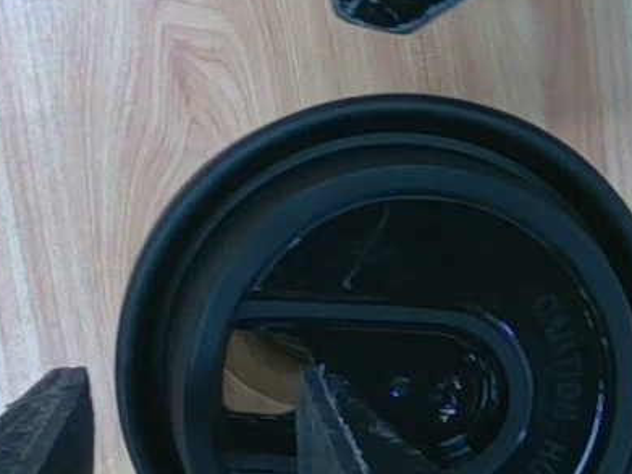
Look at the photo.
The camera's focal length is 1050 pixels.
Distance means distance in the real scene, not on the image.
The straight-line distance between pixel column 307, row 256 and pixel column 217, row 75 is 11 cm.
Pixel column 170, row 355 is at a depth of 15 cm.
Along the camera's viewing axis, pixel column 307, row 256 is 16 cm out.
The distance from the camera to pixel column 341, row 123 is 16 cm.
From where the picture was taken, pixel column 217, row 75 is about 25 cm away.
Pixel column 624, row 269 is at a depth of 17 cm.
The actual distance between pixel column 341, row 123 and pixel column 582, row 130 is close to 12 cm.
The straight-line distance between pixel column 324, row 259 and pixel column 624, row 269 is 5 cm.
